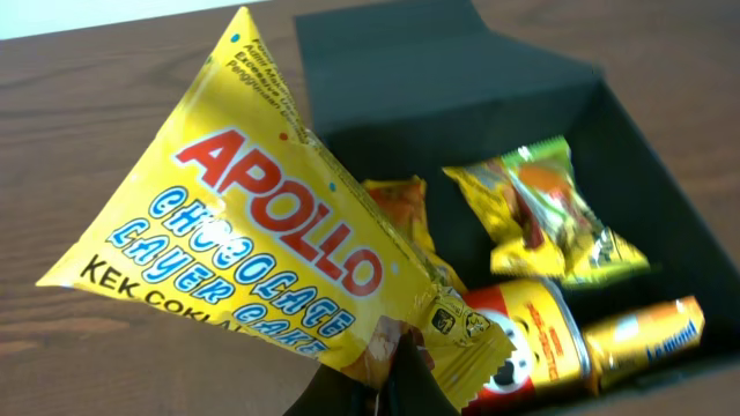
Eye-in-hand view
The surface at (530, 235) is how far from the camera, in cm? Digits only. 24.4
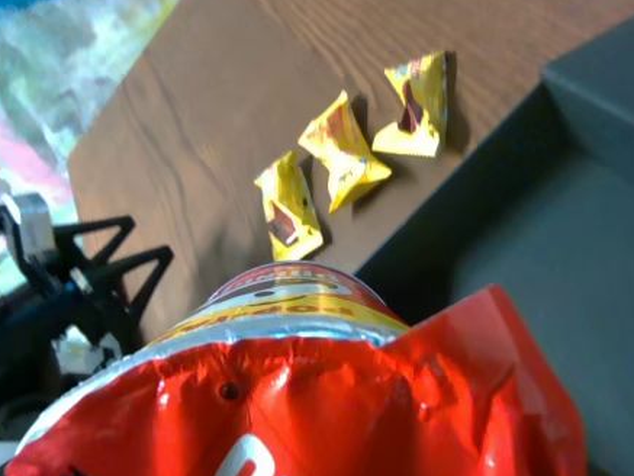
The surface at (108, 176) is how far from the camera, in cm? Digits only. 73.5
